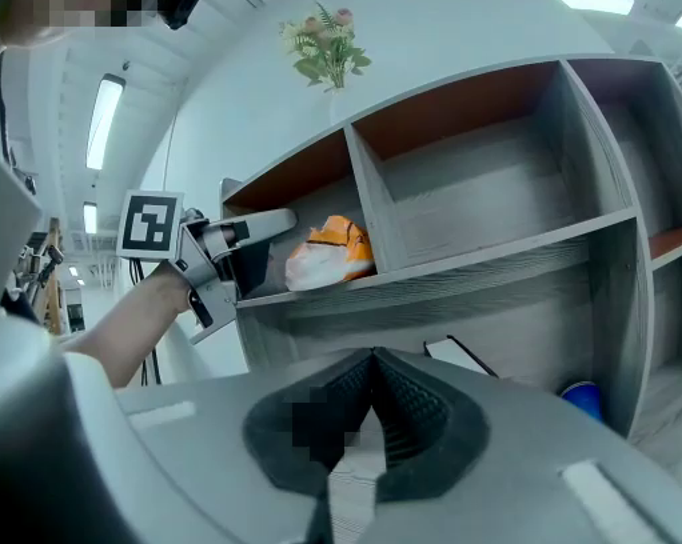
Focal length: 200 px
1. Which is further into the scene, the pack seen at 327,251 or the spot at 276,131?
A. the spot at 276,131 B. the pack seen at 327,251
A. the spot at 276,131
2. Out of the spot at 515,298 and the spot at 228,204, which is closer in?
A. the spot at 515,298 B. the spot at 228,204
A. the spot at 515,298
3. What distance separates the spot at 523,215 from the camera?
A. 9.0 inches B. 4.1 inches C. 19.7 inches
A. 9.0 inches
4. depth of the spot at 312,244
A. 10.4 inches B. 5.3 inches C. 20.4 inches D. 40.0 inches
A. 10.4 inches
5. How far away does the spot at 417,332 sit from the point where this was shot?
A. 19.2 inches B. 12.9 inches
B. 12.9 inches
